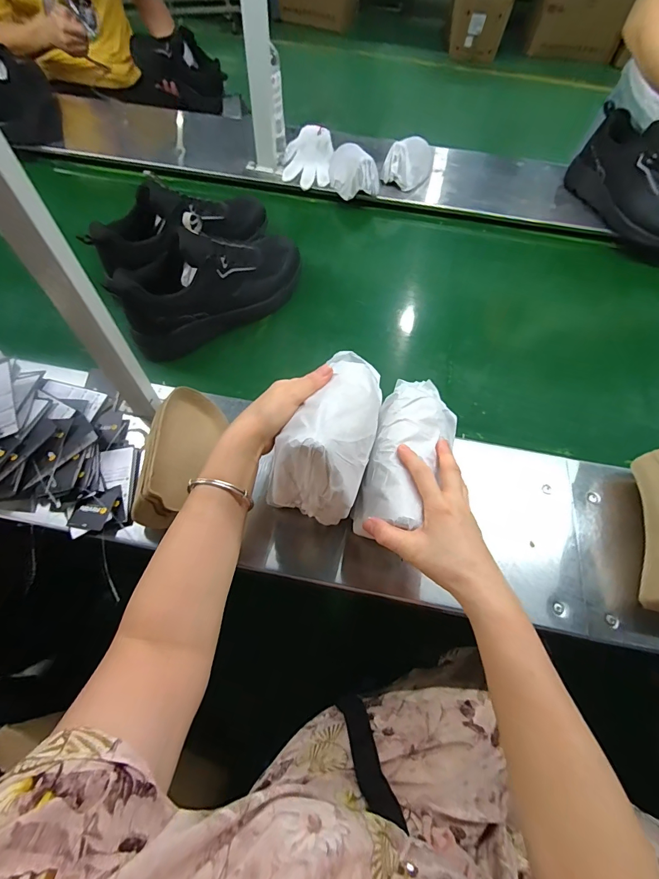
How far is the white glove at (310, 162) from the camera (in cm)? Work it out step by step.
Edge pixels: (307, 125), (307, 190)
Physical size across the line of sight ≈ 15.2 cm
Apparent size = 190 − 125 = 65 px
Focal length ≈ 390 px
Depth = focal length × physical size ÷ apparent size = 390 × 15.2 ÷ 65 = 91.2 cm
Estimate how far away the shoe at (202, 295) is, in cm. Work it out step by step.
Edge pixels: (130, 331), (298, 249)
Physical size across the line of sight ≈ 30.8 cm
Apparent size = √((298 − 130)² + (331 − 249)²) = 187 px
Depth = focal length × physical size ÷ apparent size = 390 × 30.8 ÷ 187 = 64.2 cm
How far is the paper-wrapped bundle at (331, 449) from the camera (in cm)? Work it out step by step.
Edge pixels: (355, 353), (301, 513)
Physical size across the line of sight ≈ 17.7 cm
Apparent size = √((355 − 301)² + (513 − 353)²) = 169 px
Depth = focal length × physical size ÷ apparent size = 390 × 17.7 ÷ 169 = 40.8 cm
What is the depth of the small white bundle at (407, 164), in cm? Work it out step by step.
Edge pixels: (420, 137), (398, 188)
Physical size across the line of sight ≈ 12.2 cm
Apparent size = √((420 − 398)² + (188 − 137)²) = 56 px
Depth = focal length × physical size ÷ apparent size = 390 × 12.2 ÷ 56 = 85.0 cm
